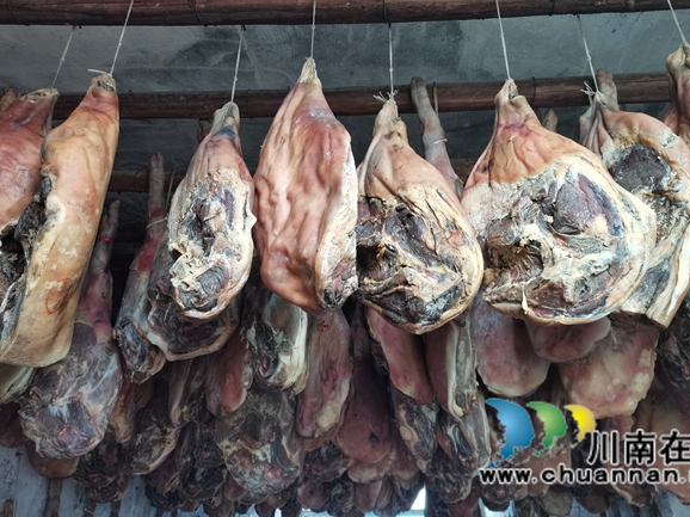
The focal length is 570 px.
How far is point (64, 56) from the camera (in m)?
1.45
